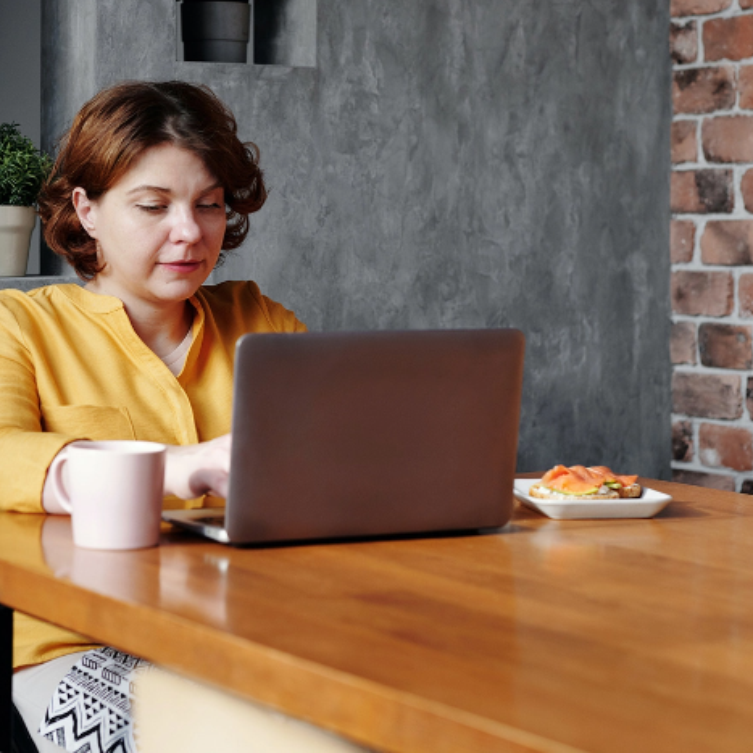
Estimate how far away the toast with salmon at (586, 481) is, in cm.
297.6
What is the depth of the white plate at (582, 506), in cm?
294.9
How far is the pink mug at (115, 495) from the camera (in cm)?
272.5
